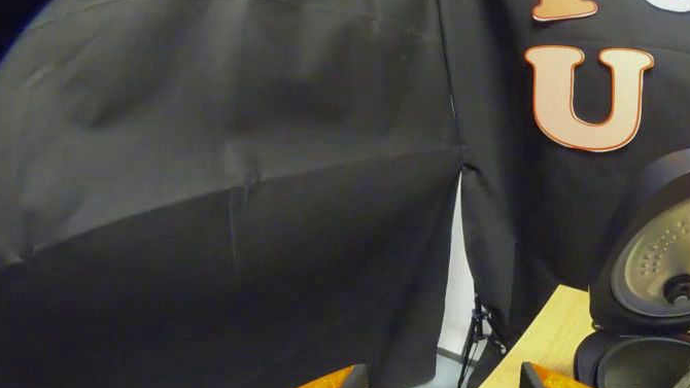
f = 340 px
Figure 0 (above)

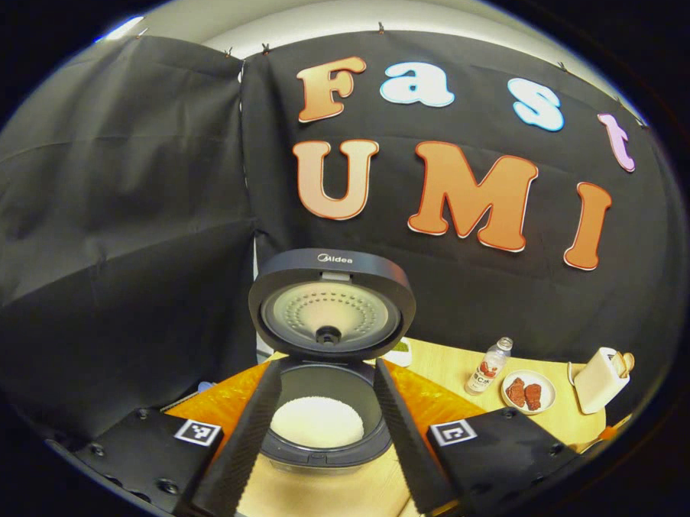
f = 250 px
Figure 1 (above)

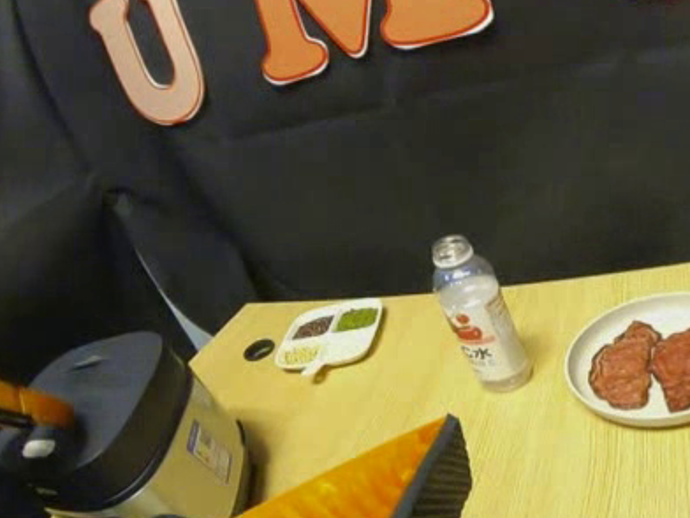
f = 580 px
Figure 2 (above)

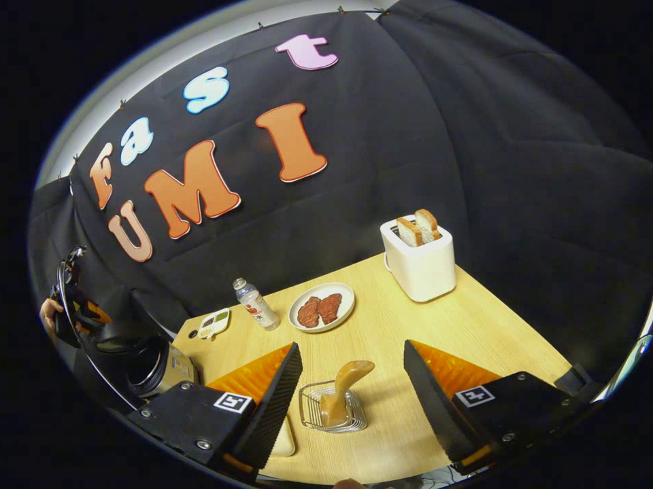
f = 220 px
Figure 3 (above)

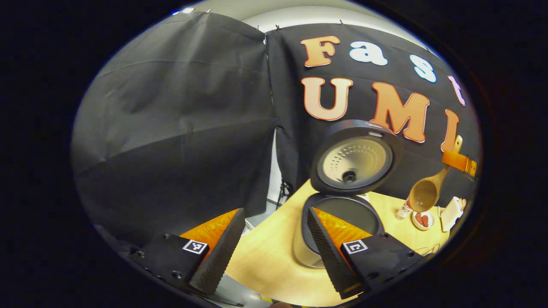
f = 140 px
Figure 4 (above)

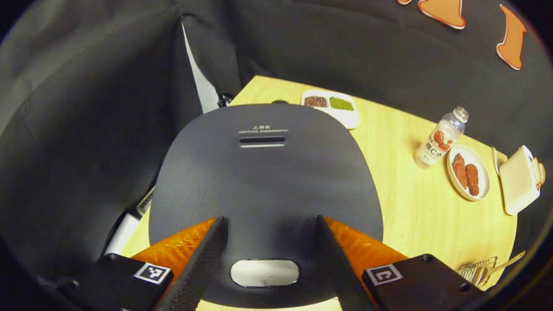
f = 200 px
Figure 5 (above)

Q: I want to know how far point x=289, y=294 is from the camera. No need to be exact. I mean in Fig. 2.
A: Point x=289, y=294 sits 1127 mm from the camera.
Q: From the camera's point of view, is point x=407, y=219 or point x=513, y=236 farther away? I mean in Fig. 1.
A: Between point x=513, y=236 and point x=407, y=219, the one lying at greater depth is point x=407, y=219.
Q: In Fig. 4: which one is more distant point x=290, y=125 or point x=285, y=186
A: When point x=290, y=125 and point x=285, y=186 are compared by camera distance, the farther is point x=285, y=186.
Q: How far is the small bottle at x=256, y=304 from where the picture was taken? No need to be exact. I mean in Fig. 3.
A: The estimated depth of the small bottle at x=256, y=304 from the camera is 569 mm.
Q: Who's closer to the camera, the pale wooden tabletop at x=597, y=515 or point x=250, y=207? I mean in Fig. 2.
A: Of the pale wooden tabletop at x=597, y=515 and point x=250, y=207, the one in front from the camera's view is the pale wooden tabletop at x=597, y=515.
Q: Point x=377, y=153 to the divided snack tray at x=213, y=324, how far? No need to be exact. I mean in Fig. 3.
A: As the crow flies, point x=377, y=153 to the divided snack tray at x=213, y=324 is 948 mm.
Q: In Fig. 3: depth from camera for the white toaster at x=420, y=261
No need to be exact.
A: The white toaster at x=420, y=261 appears at a camera distance of 407 mm.
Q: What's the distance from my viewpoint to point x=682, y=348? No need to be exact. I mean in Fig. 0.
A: The distance from the camera to point x=682, y=348 is 185 mm.
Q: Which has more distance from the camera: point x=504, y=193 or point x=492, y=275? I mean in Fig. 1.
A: Of point x=492, y=275 and point x=504, y=193, the one with the larger depth is point x=492, y=275.
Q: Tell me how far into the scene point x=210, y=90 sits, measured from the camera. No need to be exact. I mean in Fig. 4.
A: Looking through the camera, point x=210, y=90 is about 534 mm away.
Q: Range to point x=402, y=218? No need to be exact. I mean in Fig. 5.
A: Seen from the camera, point x=402, y=218 lies at a depth of 321 mm.
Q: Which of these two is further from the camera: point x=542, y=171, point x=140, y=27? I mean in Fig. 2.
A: Of point x=542, y=171 and point x=140, y=27, the one sitting further away is point x=140, y=27.
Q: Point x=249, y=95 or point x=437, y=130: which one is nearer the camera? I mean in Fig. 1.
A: Looking at point x=249, y=95 and point x=437, y=130, what sits nearer the lens is point x=437, y=130.
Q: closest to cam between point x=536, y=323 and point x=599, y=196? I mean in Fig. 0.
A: Weighing point x=536, y=323 against point x=599, y=196 for camera distance, the nearer is point x=536, y=323.
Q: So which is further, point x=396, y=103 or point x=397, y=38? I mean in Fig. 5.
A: When point x=396, y=103 and point x=397, y=38 are compared by camera distance, the farther is point x=396, y=103.
